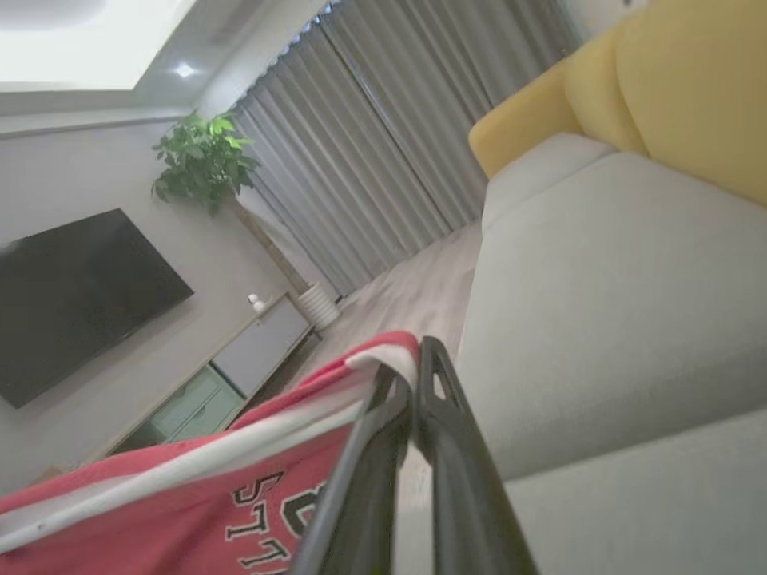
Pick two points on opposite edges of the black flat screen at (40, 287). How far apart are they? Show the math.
Real span: about 70.6 cm
Opposite edges: (11, 242), (89, 361)
Span in pixels = sqrt((89 - 11)^2 + (361 - 242)^2) = 142 px
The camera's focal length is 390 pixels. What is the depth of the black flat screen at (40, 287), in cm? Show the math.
Distance = focal length * real span / span in pixels = 390 * 70.6 / 142 = 193.9 cm
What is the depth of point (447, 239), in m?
3.419
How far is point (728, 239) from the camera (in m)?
0.531
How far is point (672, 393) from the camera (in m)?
0.432
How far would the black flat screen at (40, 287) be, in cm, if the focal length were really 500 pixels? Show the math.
Distance = focal length * real span / span in pixels = 500 * 70.6 / 142 = 248.6 cm
